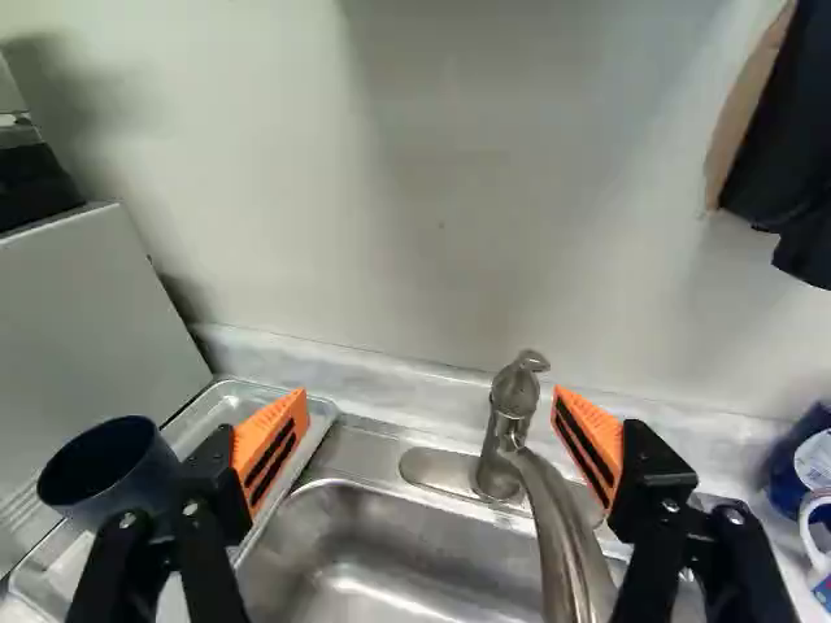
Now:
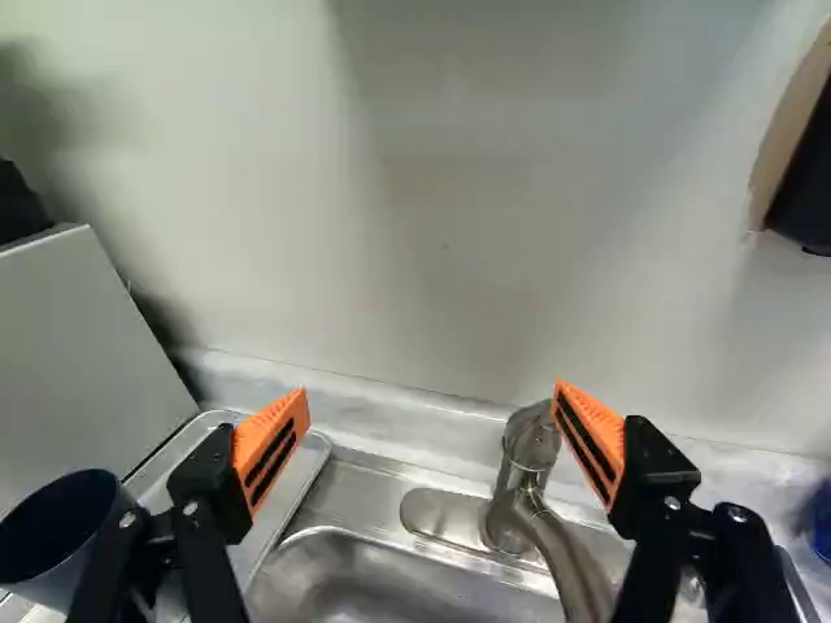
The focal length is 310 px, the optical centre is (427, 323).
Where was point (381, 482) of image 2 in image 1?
[381, 442]
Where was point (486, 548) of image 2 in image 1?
[476, 495]
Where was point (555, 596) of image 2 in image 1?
[534, 536]
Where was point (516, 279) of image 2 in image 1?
[504, 255]
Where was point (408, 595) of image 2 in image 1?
[406, 542]
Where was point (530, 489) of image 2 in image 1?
[512, 435]
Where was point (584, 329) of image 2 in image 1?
[564, 300]
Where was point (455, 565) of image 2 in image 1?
[449, 510]
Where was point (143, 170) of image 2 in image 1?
[166, 155]
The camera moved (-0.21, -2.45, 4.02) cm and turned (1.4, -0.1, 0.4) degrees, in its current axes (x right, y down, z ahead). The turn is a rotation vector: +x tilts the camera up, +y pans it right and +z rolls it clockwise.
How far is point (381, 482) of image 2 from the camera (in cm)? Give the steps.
Match in image 1: (381, 442)
Lens distortion: small
Corrected for the turn = (381, 442) rotated by (-1.4, 0.1, -0.4) degrees = (382, 451)
Parallax in y = 451 - 482 = -31 px
Pixels from centre = 451 - 323 = 128 px
Depth = (focal length × move down - pixels from centre × move ahead) / parallax = (310 × (-2.45) - 128 × 4.02) / (-31) = (-759.5 - 514.56) / (-31) = -1274.06 / (-31) = 41.1 cm
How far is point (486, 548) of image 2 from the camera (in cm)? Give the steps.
Match in image 1: (476, 495)
Lens distortion: small
Corrected for the turn = (476, 495) rotated by (-1.4, 0.1, -0.4) degrees = (478, 505)
Parallax in y = 505 - 548 = -43 px
Pixels from centre = 505 - 323 = 182 px
Depth = (focal length × move down - pixels from centre × move ahead) / parallax = (310 × (-2.45) - 182 × 4.02) / (-43) = (-759.5 - 731.64) / (-43) = -1491.14 / (-43) = 34.7 cm
